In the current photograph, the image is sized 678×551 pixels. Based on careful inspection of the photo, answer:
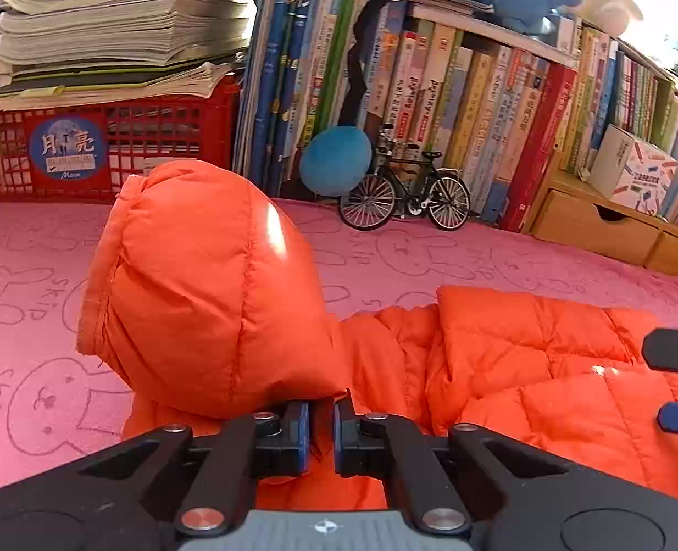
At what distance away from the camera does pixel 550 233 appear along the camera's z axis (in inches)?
19.02

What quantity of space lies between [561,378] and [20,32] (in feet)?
1.702

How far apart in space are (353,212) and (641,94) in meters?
0.470

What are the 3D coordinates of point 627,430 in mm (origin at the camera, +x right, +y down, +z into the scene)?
(171, 87, 185)

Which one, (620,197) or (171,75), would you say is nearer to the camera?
(171,75)

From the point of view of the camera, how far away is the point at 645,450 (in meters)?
0.174

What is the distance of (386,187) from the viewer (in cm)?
42.6

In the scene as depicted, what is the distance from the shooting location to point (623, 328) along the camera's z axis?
11.04 inches

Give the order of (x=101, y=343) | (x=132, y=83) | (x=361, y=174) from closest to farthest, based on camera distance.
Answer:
1. (x=101, y=343)
2. (x=132, y=83)
3. (x=361, y=174)

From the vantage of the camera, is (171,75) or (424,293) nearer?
(171,75)

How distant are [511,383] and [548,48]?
1.228ft

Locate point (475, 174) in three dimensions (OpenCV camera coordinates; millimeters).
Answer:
(170, -127, 482)

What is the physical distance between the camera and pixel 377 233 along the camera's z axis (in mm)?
429

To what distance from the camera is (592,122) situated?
462 millimetres

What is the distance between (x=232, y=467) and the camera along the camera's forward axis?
7.3 cm

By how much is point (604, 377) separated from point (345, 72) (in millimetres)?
344

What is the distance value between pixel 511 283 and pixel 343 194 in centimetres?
20.0

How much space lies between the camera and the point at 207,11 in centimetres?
31.2

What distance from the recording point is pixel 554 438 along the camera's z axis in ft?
0.619

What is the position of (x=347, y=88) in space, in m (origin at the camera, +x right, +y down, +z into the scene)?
(0.009, -0.185, 0.377)

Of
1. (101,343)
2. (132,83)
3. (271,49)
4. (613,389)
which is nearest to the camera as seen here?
(101,343)

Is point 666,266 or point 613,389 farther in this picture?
point 666,266

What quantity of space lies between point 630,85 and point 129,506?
666mm
